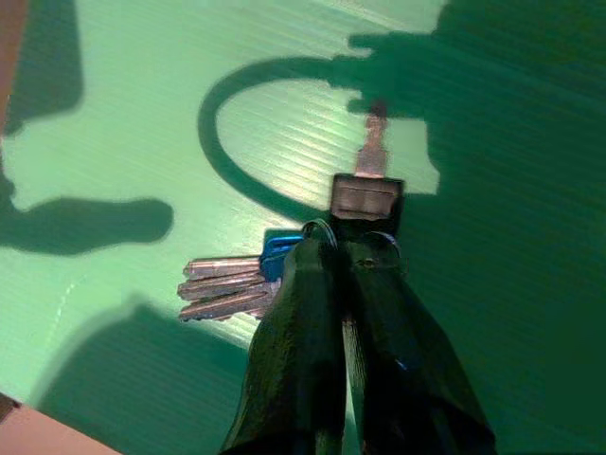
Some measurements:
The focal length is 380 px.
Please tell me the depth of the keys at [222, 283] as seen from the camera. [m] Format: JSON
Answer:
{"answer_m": 0.132}
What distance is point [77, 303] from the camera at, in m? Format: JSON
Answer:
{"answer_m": 0.145}
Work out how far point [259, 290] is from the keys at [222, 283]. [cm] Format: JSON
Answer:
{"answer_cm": 1.4}
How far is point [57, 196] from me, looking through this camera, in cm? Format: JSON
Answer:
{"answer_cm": 13.8}
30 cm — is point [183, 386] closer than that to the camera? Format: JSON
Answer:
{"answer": true}
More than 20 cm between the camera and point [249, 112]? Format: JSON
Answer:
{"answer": false}
